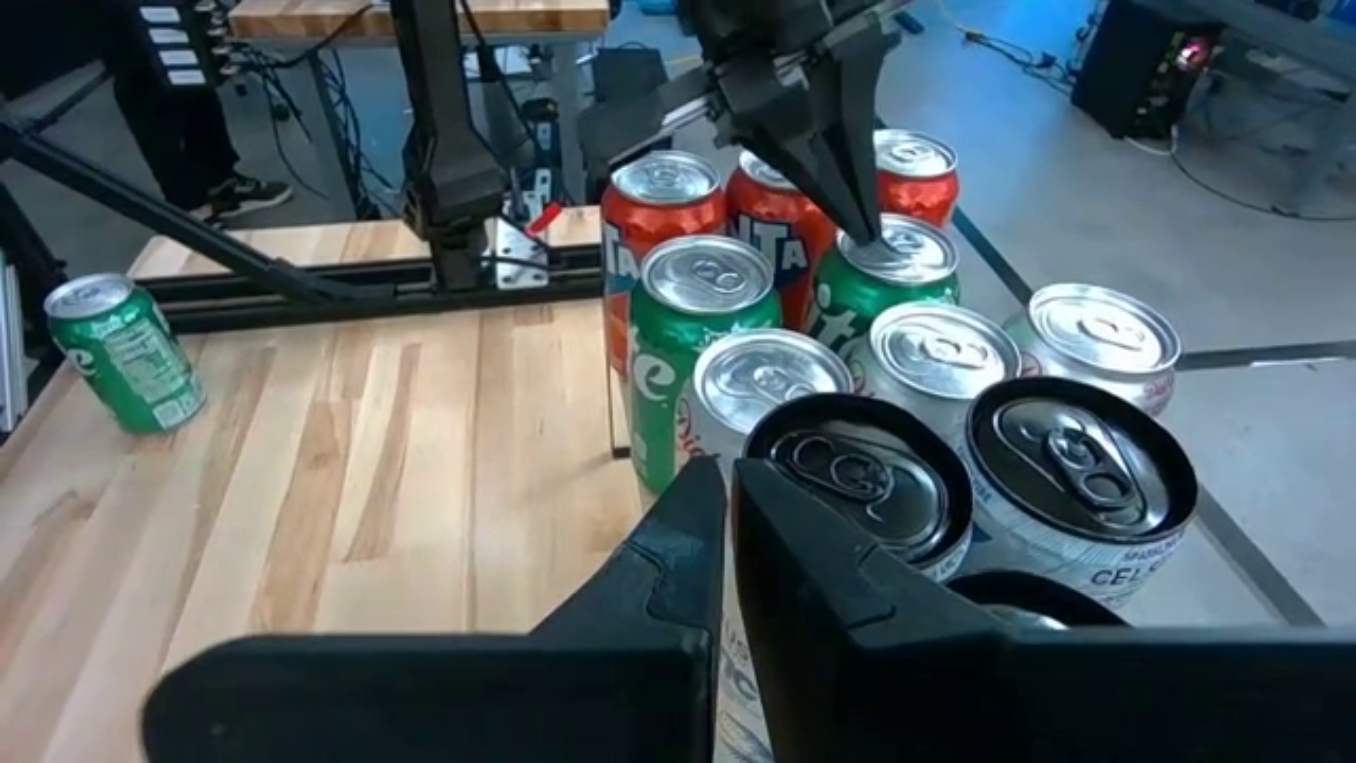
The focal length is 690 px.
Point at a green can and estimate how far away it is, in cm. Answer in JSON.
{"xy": [106, 321], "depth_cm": 48.6}
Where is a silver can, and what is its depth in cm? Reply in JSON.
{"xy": [1081, 469], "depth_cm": 16.6}
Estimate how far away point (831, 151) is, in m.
0.284
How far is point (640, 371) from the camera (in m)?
0.293
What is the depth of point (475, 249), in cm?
67.0
